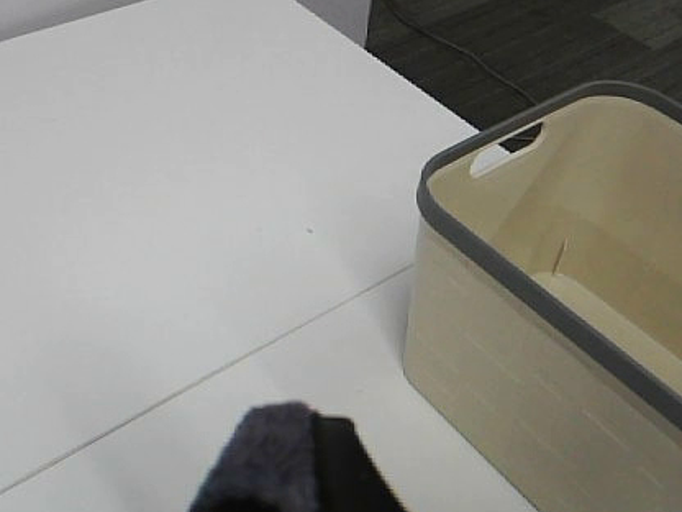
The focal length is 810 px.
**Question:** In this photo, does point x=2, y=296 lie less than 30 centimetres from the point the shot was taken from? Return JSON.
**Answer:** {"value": false}

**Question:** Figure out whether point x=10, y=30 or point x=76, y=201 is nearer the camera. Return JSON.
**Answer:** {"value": "point x=76, y=201"}

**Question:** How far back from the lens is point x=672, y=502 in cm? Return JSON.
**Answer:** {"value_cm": 50.5}

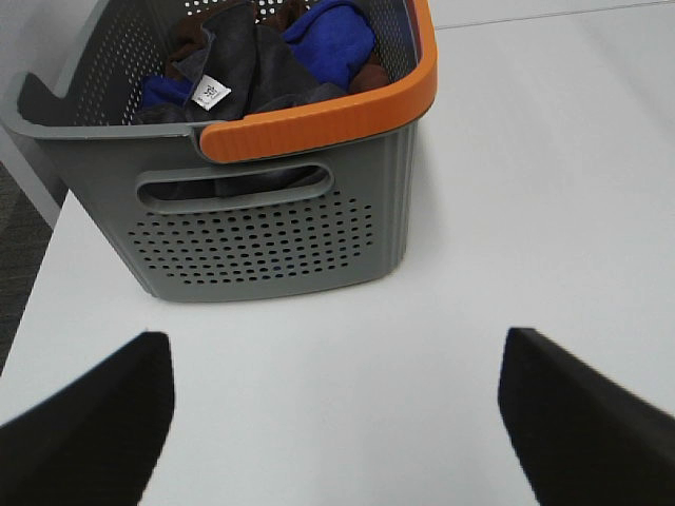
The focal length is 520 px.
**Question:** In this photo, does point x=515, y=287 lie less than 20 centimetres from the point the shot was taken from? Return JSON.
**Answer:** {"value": false}

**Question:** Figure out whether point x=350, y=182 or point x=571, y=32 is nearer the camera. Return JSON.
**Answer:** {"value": "point x=350, y=182"}

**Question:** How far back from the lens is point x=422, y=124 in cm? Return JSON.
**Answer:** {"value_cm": 57.1}

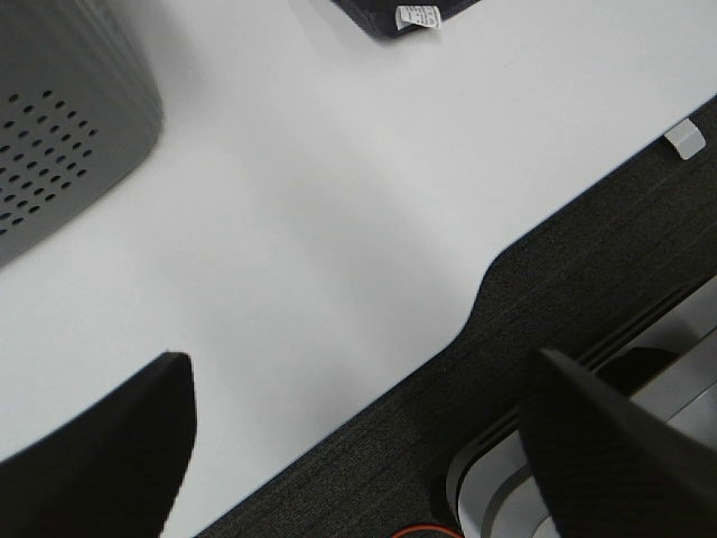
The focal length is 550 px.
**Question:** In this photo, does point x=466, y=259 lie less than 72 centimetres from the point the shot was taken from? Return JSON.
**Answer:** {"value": true}

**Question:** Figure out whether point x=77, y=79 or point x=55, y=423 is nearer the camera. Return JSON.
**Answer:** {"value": "point x=77, y=79"}

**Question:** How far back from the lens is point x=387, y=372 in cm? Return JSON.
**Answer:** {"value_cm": 30.8}

